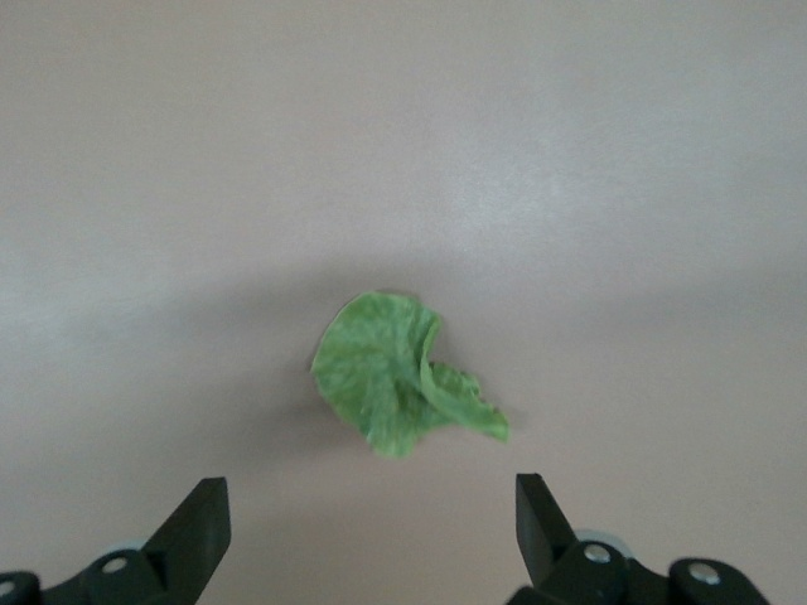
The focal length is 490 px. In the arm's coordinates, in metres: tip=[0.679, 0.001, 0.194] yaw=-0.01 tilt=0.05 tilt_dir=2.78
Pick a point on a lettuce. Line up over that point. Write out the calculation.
Lettuce: pixel (397, 376)
Going straight down, the gripper lands at: (403, 359)
Offset right in the image: about -0.004 m
Offset up in the image: about -0.013 m
Image right, in the arm's axes = (cos(yaw), sin(yaw)) = (cos(-0.01), sin(-0.01)) = (1.000, -0.010)
Image up, in the arm's axes = (-sin(yaw), cos(yaw)) = (0.010, 1.000)
Move = offset right * image right + offset up * image up = -0.004 * (1.000, -0.010) + (-0.013) * (0.010, 1.000) = (-0.004, -0.013) m
New position = tip + move = (0.679, 0.001) + (-0.004, -0.013) = (0.675, -0.012) m
Length of the move = sqrt((-0.004)^2 + (-0.013)^2) = 0.014 m
Lined up already (within 0.02 m)? 0.014 < 0.02, so yes
